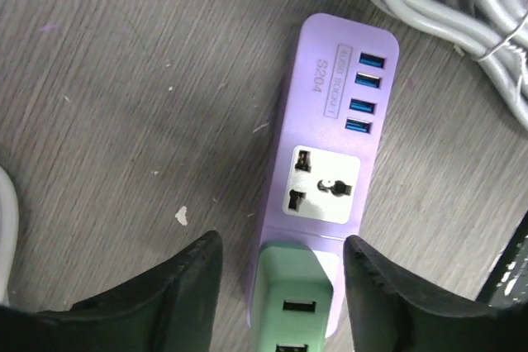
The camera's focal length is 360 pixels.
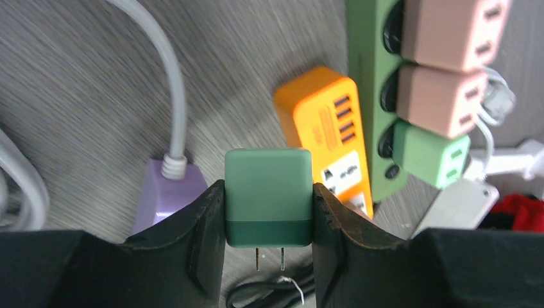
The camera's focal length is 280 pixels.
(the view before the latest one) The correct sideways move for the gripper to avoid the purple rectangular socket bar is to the left.
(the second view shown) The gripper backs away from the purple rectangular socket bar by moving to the right.
